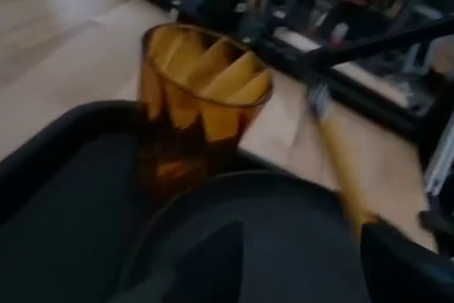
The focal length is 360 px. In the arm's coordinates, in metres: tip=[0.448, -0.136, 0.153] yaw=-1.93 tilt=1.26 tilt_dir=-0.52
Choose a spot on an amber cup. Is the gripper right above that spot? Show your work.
Amber cup: pixel (183, 70)
Spot straight below the gripper: below the image
Offset right in the image ~ -0.060 m
Offset up in the image ~ 0.178 m
Image right, in the arm's axes = (cos(yaw), sin(yaw)) = (cos(-1.93), sin(-1.93)) = (-0.352, -0.936)
Image up, in the arm's axes = (-sin(yaw), cos(yaw)) = (0.936, -0.352)
Move = offset right * image right + offset up * image up = -0.060 * (-0.352, -0.936) + 0.178 * (0.936, -0.352) = (0.188, -0.006) m
Goal = tip + move = (0.448, -0.136) + (0.188, -0.006) = (0.636, -0.142) m
Length of the move = sqrt(0.188**2 + (-0.006)**2) = 0.188 m
Lined up (within 0.02 m)? 0.188 >= 0.02, so no
